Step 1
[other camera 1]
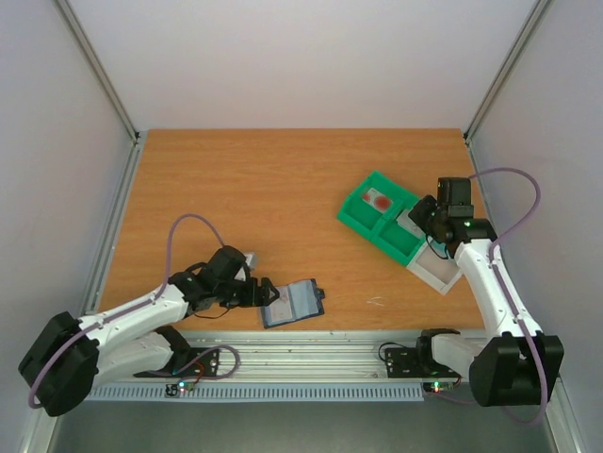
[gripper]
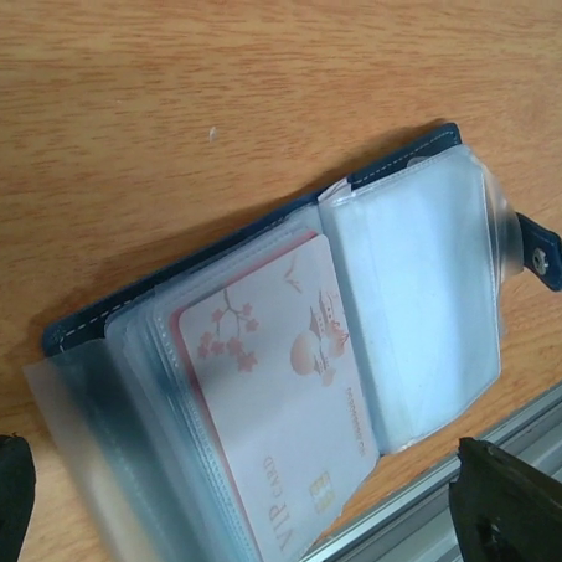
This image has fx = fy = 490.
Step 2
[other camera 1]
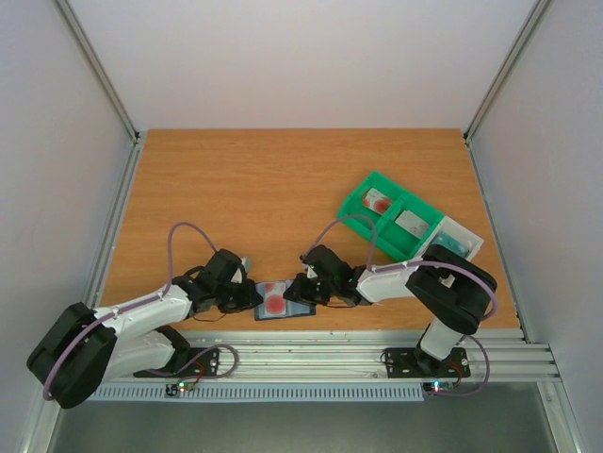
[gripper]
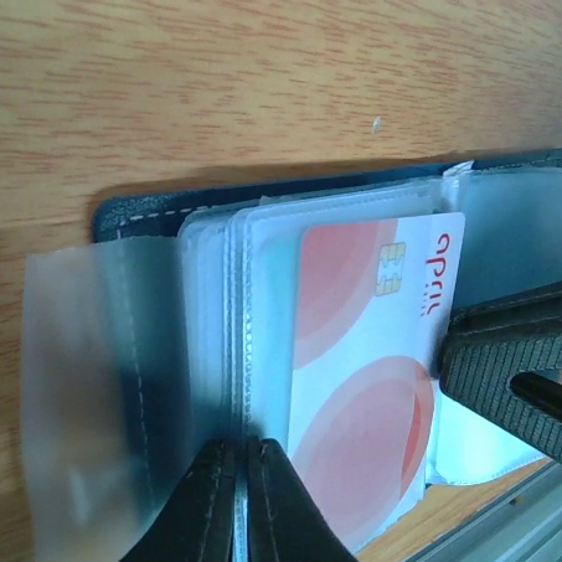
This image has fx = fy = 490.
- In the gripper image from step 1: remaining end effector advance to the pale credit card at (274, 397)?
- 0.035 meters.
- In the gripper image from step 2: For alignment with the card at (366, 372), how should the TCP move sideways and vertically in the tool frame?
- 0.027 meters right and 0.010 meters up.
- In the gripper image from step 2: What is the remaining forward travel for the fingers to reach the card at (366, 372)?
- 0.018 meters.
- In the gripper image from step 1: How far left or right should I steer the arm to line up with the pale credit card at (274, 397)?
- 0.009 meters right.
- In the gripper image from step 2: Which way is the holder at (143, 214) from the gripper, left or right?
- Left.
